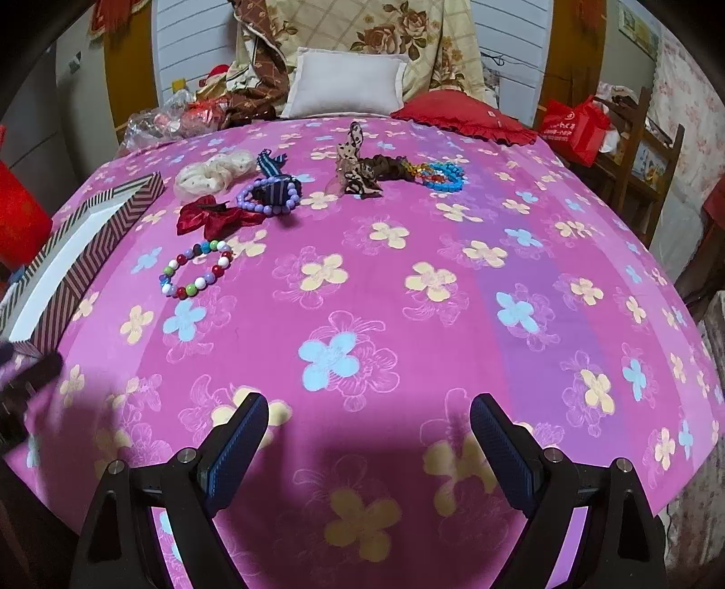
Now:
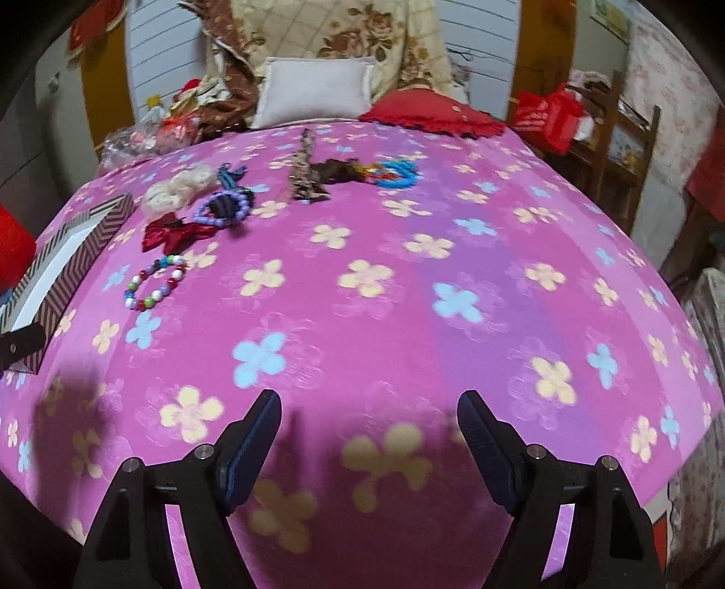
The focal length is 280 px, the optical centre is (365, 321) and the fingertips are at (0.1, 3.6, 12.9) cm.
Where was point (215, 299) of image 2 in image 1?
[270, 291]
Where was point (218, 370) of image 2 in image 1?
[281, 371]
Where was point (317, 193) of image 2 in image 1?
[371, 188]
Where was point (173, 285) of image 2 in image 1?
[218, 273]
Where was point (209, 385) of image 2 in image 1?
[272, 386]
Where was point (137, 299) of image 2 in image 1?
[175, 286]
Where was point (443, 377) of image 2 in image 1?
[511, 385]
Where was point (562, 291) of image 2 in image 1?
[600, 306]
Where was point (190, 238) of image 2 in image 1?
[234, 224]
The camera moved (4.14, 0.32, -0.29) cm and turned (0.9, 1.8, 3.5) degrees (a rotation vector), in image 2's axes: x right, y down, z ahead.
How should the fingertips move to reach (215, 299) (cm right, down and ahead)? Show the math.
Match in image 1: (270, 291)
Lens distortion: too large to triangulate
Estimated depth ≈ 19.8 cm
Right of the camera ≈ -11.8 cm
Down from the camera ≈ -1.8 cm
From the fingertips = (right, down, depth) - fingertips = (-11.8, -1.8, 19.8) - (0.1, 3.6, 12.9) = (-11.9, -5.4, 6.9) cm
Is that point where the fingertips would close? no
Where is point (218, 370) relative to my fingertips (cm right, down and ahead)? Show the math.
Match in image 1: (281, 371)
Lens distortion: too large to triangulate
Estimated depth ≈ 15.9 cm
Right of the camera ≈ -9.3 cm
Down from the camera ≈ 3.2 cm
From the fingertips = (right, down, depth) - fingertips = (-9.3, 3.2, 15.9) - (0.1, 3.6, 12.9) = (-9.4, -0.4, 3.0) cm
Is that point where the fingertips would close? no
